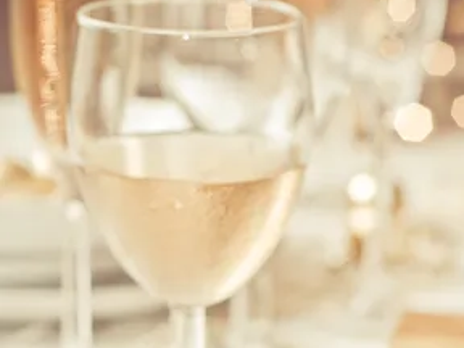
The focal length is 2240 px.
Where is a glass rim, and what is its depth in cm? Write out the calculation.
Position in the image: (194, 33)
Opposite edges: (76, 15), (302, 18)
Size in pixels = sqrt((302 - 76)^2 + (18 - 15)^2) = 226 px
True size: about 7.4 cm
Distance from the camera = focal length * true size / size in pixels = 2240 * 7.4 / 226 = 73.3 cm
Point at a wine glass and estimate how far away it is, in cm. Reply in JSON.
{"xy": [187, 198], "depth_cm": 72.4}
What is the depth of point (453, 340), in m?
0.874
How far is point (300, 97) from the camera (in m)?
0.751
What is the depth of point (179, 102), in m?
0.805
